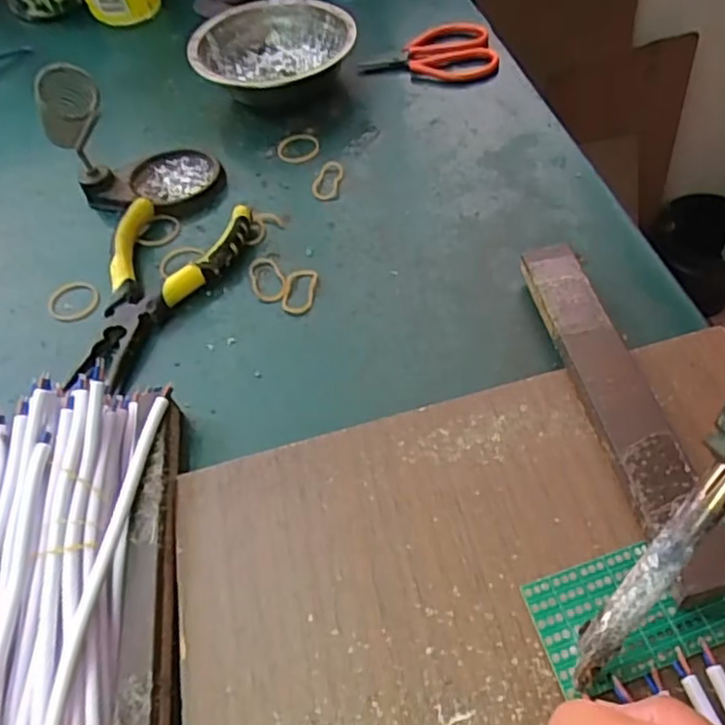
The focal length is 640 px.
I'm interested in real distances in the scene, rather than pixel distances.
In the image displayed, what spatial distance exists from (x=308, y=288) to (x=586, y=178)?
0.204 m

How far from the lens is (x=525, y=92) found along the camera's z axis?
1.581 ft

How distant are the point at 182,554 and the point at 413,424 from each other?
0.123 meters

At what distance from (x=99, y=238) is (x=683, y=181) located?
0.963 m

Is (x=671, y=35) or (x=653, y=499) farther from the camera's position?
(x=671, y=35)

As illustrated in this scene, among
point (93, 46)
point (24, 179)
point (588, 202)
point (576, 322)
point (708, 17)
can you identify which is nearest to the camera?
point (576, 322)

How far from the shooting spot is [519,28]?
0.802 m

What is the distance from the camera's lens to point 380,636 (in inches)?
10.45

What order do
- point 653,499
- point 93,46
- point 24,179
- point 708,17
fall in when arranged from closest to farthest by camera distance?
point 653,499, point 24,179, point 93,46, point 708,17

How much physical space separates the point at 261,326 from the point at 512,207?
0.595 feet

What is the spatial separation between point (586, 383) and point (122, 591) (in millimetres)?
231

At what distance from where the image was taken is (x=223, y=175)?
482 millimetres

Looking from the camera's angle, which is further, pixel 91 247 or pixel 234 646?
pixel 91 247

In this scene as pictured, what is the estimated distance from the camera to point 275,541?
29.9cm

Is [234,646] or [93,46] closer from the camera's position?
[234,646]

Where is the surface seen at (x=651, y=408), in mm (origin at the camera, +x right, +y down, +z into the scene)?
(140, 22, 288)

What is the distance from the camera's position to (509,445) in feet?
1.009

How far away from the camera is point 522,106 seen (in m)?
0.471

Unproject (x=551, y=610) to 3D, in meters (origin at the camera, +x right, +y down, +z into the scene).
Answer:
(0.080, 0.104, 0.256)

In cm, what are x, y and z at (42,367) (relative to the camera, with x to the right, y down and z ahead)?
(-18.1, 0.3, 40.2)

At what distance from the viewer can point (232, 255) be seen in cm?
41.8

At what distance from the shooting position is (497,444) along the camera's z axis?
309mm

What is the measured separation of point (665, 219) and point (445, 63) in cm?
74.3
